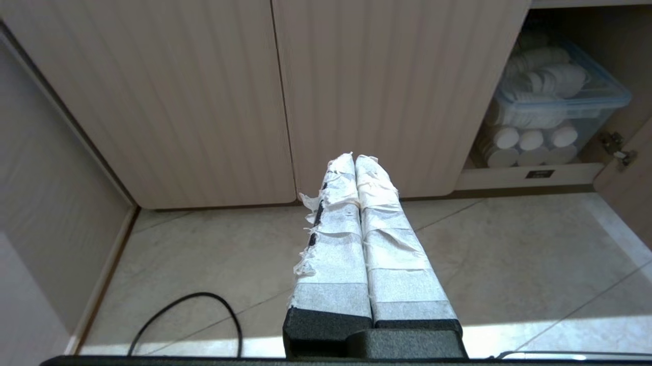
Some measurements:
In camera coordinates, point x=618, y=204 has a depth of 0.865m.
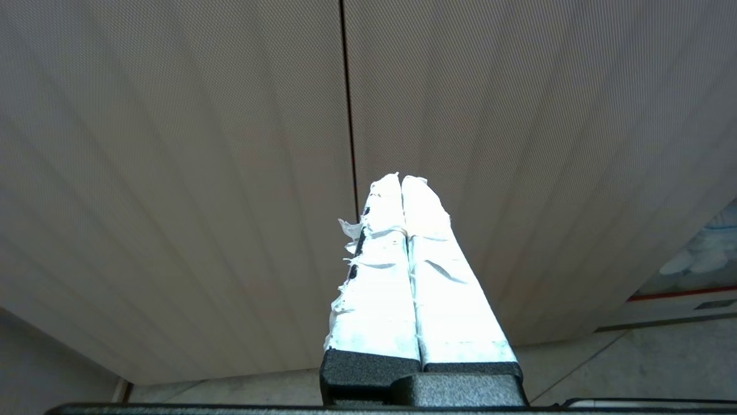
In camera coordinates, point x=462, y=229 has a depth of 0.407m.
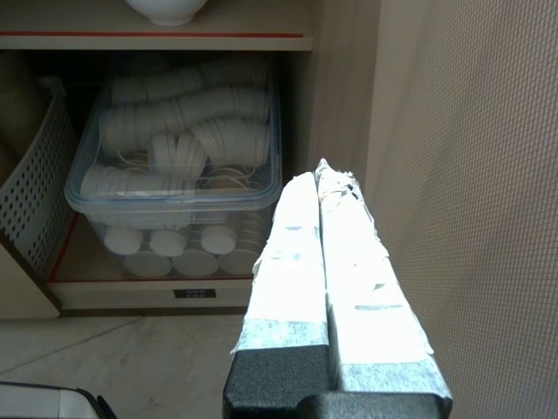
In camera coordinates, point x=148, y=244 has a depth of 0.676m.
